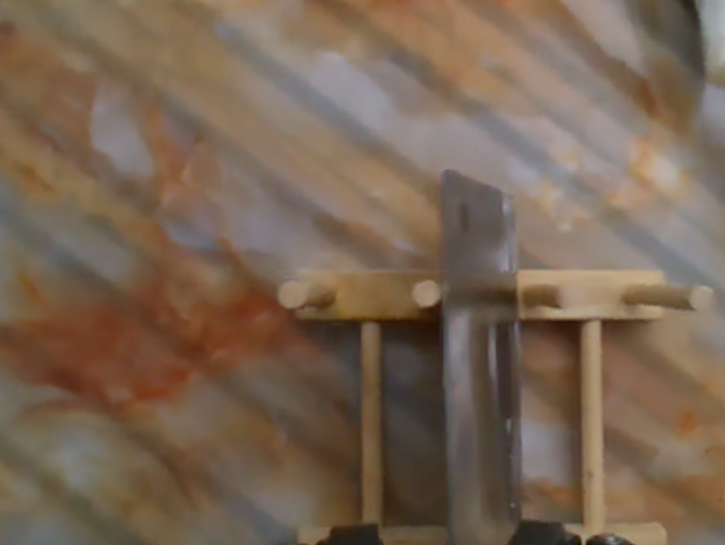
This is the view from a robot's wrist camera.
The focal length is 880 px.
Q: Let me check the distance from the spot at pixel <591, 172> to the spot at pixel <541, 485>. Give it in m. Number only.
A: 0.140
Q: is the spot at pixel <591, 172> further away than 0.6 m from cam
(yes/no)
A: No.
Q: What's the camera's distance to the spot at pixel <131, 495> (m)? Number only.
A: 0.388
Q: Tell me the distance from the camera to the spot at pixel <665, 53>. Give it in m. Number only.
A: 0.382
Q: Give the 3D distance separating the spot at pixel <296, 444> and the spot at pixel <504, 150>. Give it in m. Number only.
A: 0.157
